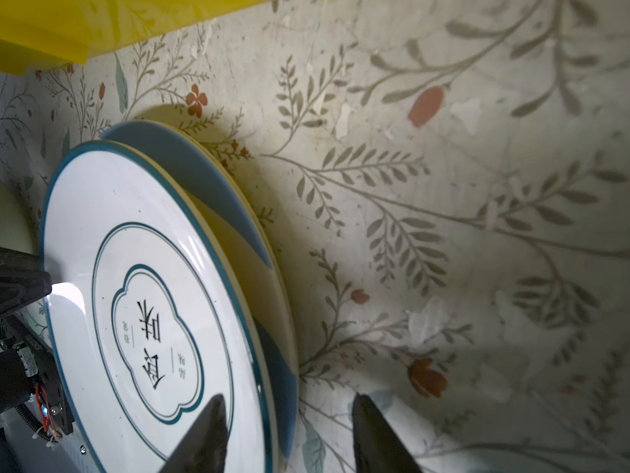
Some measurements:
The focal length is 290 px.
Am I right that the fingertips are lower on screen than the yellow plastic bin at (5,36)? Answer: Yes.
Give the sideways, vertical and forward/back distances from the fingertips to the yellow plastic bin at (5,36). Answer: Left: 127 mm, up: 110 mm, forward: 95 mm.
